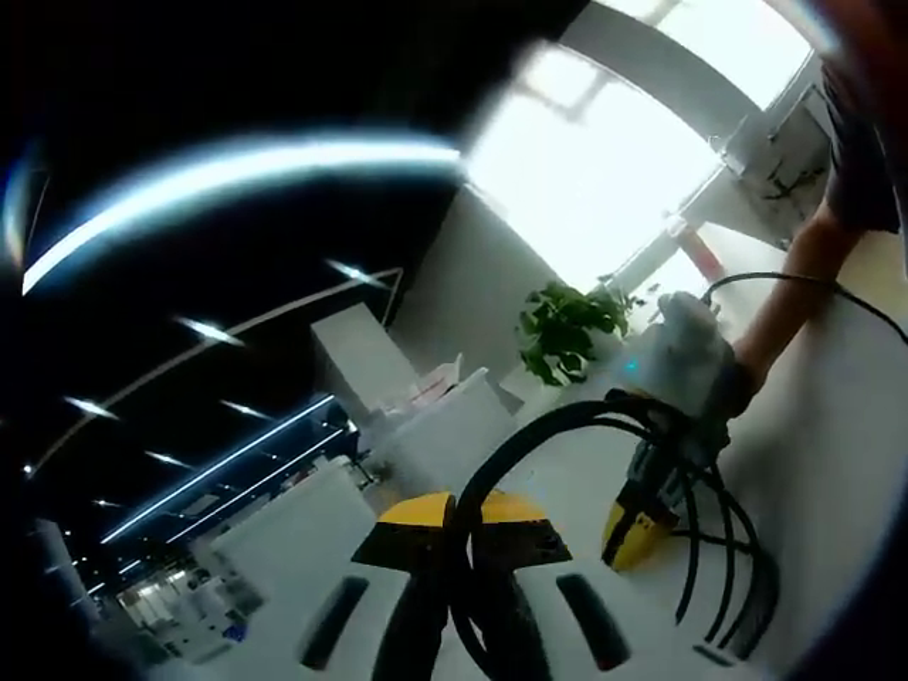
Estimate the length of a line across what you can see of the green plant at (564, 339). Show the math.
Physical span ≈ 31.7 cm
Edges: (543, 382), (587, 294)
Apparent span = √((587 − 543)² + (382 − 294)²) = 98 px
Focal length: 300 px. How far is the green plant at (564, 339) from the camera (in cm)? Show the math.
Distance = focal length × physical span ÷ apparent span = 300 × 31.7 ÷ 98 = 97.0 cm
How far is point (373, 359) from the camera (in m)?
2.993
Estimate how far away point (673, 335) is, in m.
0.145
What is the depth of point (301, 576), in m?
0.420
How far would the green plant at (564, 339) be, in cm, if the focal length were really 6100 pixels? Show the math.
Distance = focal length × physical span ÷ apparent span = 6100 × 31.7 ÷ 98 = 1973.2 cm
